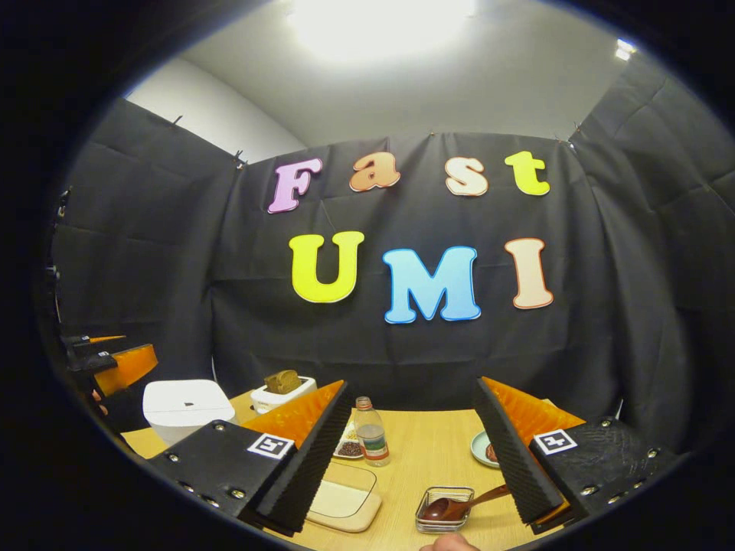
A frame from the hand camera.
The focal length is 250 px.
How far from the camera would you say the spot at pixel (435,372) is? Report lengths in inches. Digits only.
29.9
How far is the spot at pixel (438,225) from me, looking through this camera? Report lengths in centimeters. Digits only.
85.4
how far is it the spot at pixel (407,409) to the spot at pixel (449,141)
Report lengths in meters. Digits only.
1.273
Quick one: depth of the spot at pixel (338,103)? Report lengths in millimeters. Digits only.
1889
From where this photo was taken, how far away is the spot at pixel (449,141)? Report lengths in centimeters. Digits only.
91.8
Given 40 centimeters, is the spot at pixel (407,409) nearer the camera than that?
No.
